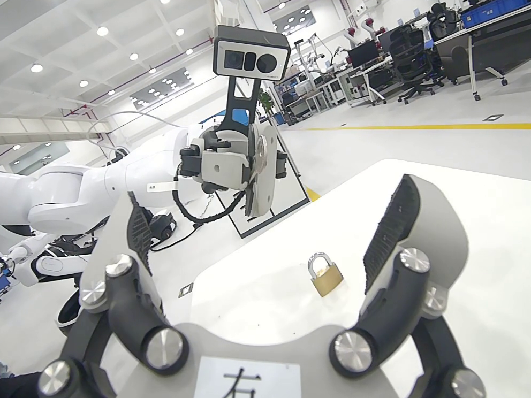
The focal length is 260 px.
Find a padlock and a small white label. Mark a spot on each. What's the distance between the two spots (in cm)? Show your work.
Padlock: pixel (327, 277), depth ≈ 38.1 cm
Small white label: pixel (234, 391), depth ≈ 5.0 cm
Gap in the image plane ≈ 15.9 cm
Depth gap = 38.1 - 5.0 = 33.1 cm
Straight-line distance = √(gap in the image plane² + depth gap²) = √(15.9² + 33.1²) = 36.7 cm
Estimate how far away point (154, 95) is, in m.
6.339
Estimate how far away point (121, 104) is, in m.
6.269
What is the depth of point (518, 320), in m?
0.219
